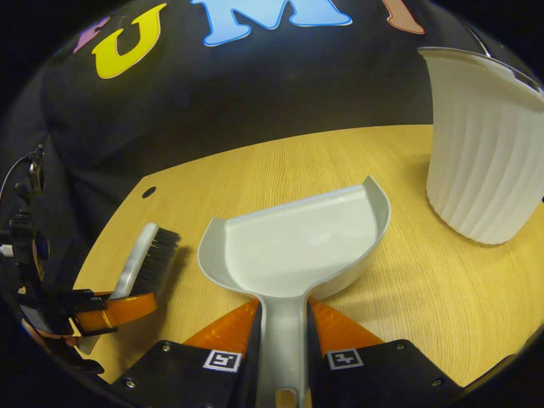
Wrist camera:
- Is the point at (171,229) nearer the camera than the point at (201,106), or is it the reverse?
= point at (171,229)
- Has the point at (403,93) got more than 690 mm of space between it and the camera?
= No.
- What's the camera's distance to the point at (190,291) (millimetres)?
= 234
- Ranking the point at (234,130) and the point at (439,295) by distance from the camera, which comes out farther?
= point at (234,130)
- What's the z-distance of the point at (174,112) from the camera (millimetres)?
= 466
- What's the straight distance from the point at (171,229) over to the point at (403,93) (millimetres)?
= 721
